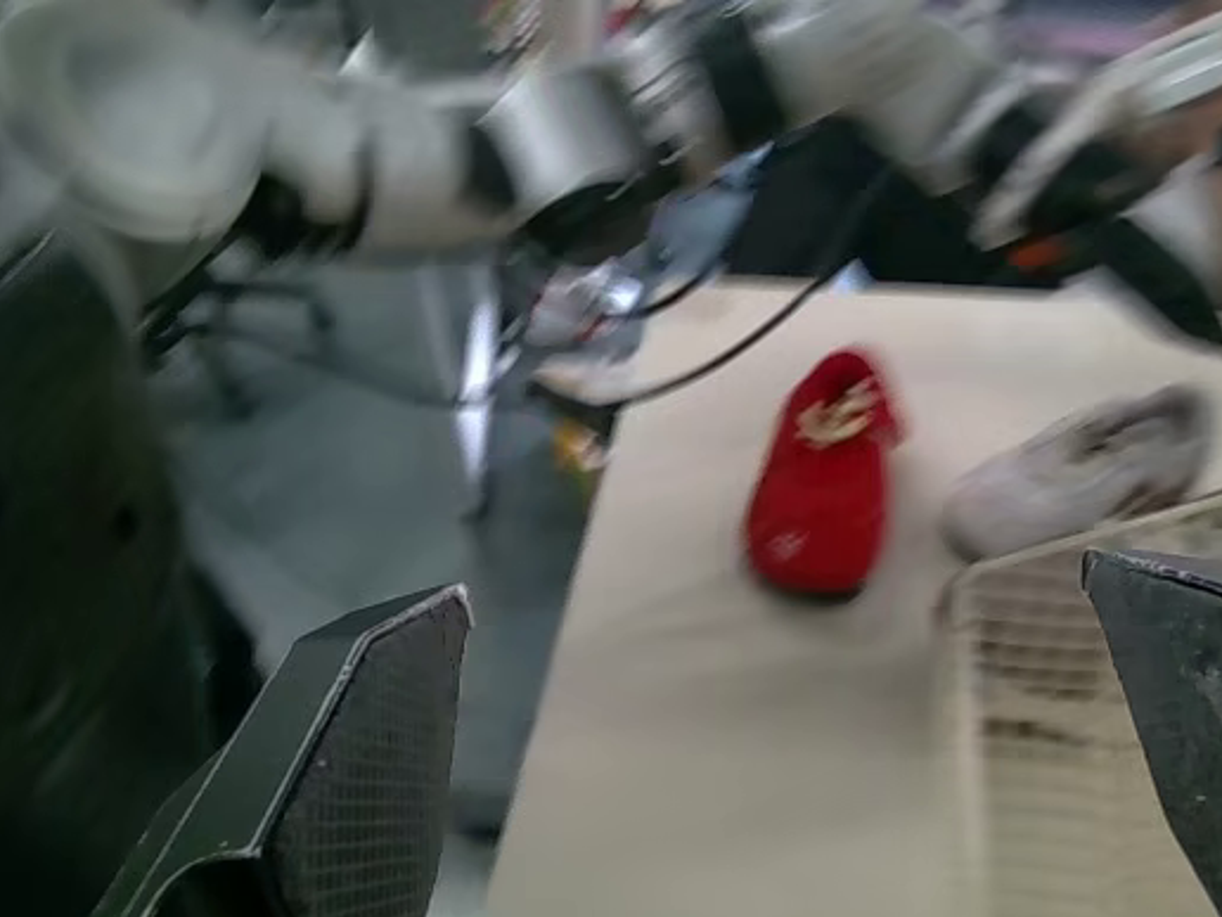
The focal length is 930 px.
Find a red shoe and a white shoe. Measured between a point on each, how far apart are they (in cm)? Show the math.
Red shoe: pixel (818, 515), depth ≈ 46.6 cm
White shoe: pixel (1123, 460), depth ≈ 46.7 cm
Difference in the image plane ≈ 15.8 cm
Depth difference = 46.7 − 46.6 = 0.1 cm
Distance = √(difference in the image plane² + depth difference²) = √(15.8² + 0.1²) = 15.8 cm
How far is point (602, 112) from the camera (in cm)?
36.5
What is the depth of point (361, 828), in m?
0.07
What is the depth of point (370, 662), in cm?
7.7
